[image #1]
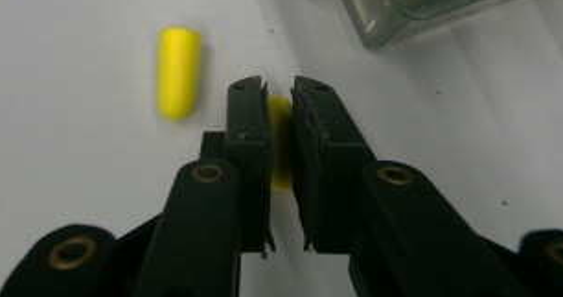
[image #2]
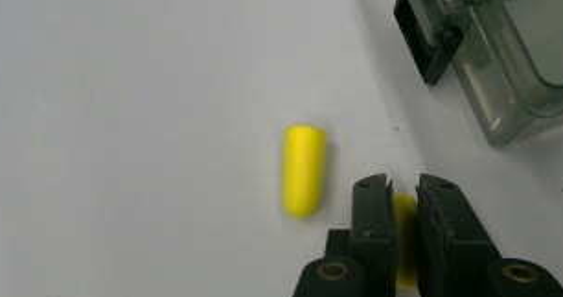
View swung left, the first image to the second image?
Yes
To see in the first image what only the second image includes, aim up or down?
Up
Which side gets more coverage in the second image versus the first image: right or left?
Left
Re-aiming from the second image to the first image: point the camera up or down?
Down
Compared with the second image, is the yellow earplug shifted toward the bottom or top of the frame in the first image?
Top
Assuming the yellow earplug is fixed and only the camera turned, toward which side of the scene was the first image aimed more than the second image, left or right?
Right
